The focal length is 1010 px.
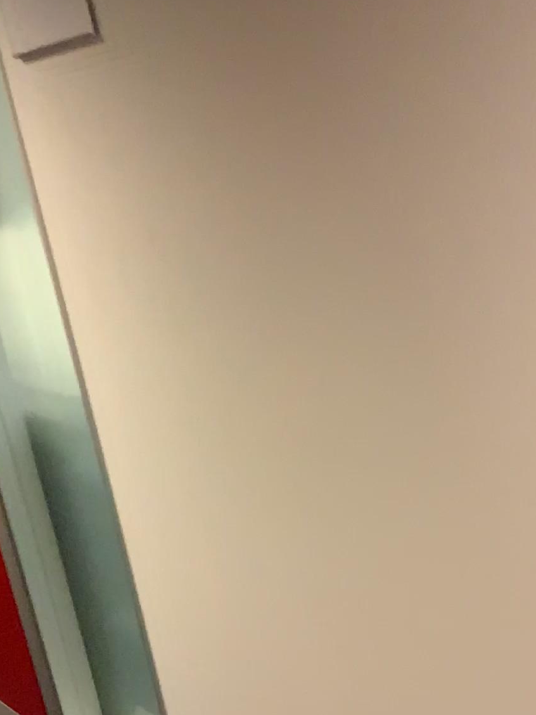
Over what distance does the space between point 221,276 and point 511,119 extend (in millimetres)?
487

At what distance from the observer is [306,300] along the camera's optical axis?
3.76 ft

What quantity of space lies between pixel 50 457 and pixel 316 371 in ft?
3.42

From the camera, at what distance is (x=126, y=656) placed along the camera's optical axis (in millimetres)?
2107

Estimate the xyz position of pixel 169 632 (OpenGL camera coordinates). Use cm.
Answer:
(-17, -46, -170)

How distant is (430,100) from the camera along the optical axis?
0.93 m

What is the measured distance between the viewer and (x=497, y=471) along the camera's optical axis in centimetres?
101

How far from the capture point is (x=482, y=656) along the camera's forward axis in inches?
43.9

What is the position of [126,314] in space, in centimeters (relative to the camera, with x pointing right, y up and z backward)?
(-21, 6, -149)

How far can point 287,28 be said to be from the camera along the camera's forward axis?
1.03 metres

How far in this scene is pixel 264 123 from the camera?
1.11 metres

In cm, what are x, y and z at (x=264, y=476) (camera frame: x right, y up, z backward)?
(0, -16, -133)

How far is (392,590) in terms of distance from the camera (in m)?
1.20

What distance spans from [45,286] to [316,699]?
0.95 m

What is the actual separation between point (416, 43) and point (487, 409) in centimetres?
36

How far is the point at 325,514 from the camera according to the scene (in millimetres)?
1249

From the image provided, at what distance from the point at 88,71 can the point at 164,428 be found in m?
0.52
